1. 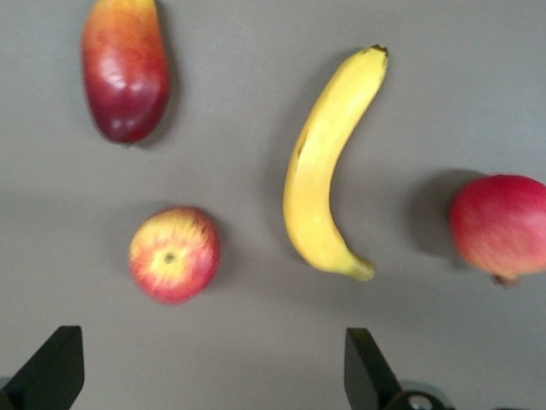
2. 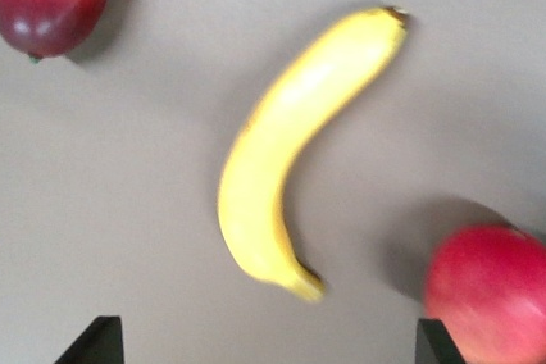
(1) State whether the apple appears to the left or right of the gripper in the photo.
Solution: right
